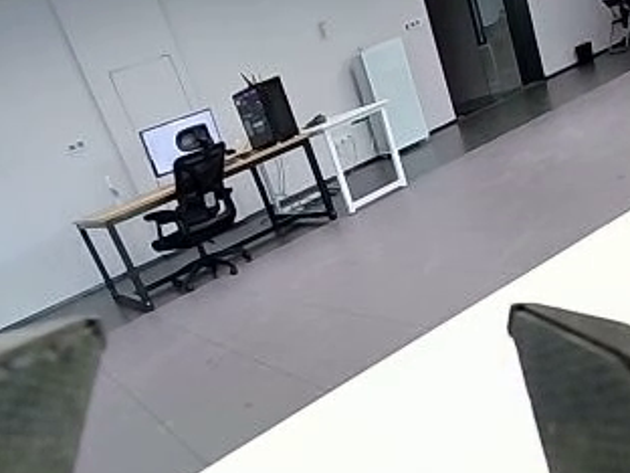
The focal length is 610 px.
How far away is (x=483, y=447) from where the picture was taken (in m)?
0.378

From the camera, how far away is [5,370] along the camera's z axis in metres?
0.066

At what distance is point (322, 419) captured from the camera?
1.515 ft

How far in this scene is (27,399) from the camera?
70 millimetres

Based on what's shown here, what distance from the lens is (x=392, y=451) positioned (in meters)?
0.401

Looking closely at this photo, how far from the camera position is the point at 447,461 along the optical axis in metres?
0.375

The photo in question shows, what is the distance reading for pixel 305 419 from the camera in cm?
46.7
